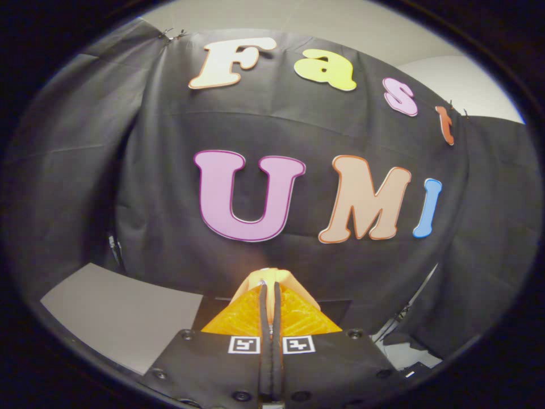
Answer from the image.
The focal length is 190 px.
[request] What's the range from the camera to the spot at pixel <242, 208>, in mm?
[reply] approx. 536mm
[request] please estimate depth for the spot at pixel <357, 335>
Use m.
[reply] approx. 0.057m
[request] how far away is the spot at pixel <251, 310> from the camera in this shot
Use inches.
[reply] approx. 3.7in
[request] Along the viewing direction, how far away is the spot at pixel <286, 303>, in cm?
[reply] approx. 10.3cm
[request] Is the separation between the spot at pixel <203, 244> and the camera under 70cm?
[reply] yes
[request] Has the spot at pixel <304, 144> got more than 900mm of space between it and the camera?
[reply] no
